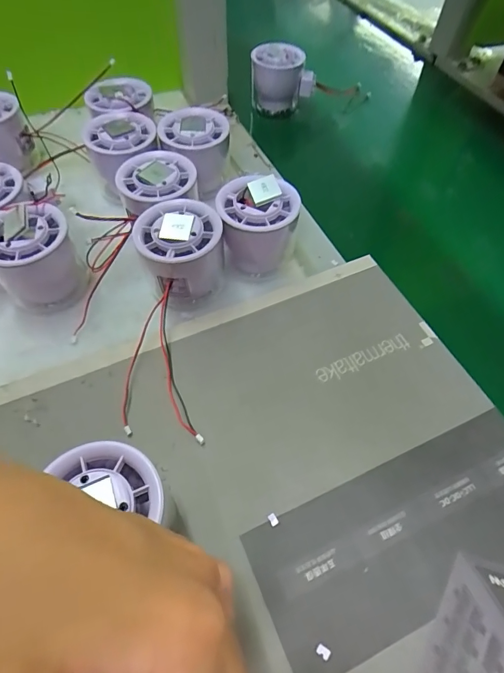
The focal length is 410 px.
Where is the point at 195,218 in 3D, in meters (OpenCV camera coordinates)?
(-0.037, -0.078, 0.270)

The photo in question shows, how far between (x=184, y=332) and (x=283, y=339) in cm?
6.8

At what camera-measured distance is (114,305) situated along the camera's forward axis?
0.301m

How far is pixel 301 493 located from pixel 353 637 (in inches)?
2.63

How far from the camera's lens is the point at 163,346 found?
0.273m

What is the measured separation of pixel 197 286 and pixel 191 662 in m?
0.233

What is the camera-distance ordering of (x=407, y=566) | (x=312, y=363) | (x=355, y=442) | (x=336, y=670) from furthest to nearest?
(x=312, y=363) → (x=355, y=442) → (x=407, y=566) → (x=336, y=670)

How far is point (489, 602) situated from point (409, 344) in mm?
145

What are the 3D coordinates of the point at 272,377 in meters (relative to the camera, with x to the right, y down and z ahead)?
(0.013, 0.026, 0.263)

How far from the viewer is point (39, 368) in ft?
0.871

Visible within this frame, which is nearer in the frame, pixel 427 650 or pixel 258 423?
pixel 427 650

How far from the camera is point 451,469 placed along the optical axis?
0.230 meters

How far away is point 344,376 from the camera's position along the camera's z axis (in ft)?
0.859

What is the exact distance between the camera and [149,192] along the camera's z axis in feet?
0.958

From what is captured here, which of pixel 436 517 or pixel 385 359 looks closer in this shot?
pixel 436 517

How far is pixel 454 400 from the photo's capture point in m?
0.250

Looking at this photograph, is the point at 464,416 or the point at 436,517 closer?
the point at 436,517

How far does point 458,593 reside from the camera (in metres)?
0.198

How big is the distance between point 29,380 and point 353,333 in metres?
0.211

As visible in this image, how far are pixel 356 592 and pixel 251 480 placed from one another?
0.074 meters

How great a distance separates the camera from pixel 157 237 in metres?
0.265

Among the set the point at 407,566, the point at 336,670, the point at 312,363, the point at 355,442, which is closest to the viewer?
the point at 336,670

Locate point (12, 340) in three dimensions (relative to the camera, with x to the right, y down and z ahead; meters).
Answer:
(-0.165, 0.003, 0.283)
